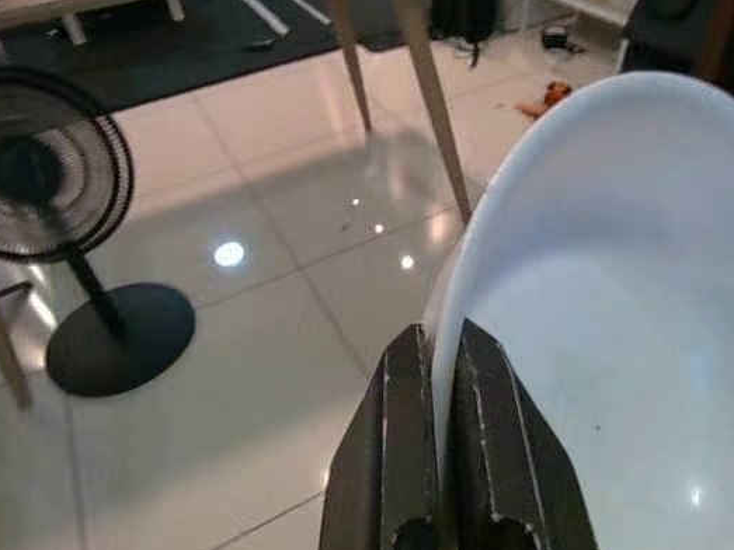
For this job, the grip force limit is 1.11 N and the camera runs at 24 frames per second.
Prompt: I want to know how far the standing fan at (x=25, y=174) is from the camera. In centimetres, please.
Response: 91.3

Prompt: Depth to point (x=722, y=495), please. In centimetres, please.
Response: 13.3

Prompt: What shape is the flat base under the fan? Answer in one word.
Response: Round

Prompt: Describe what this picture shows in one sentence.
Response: A dark gripper holds the rim of a large white container above a shiny tiled floor, with a black fan standing to the left.

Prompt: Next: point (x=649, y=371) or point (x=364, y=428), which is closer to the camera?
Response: point (x=364, y=428)

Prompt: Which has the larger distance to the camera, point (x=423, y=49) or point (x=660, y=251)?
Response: point (x=423, y=49)

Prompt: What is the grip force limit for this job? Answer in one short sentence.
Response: The grip force limit is 1.11 N.

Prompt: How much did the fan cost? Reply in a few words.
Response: Can't tell from the photo.

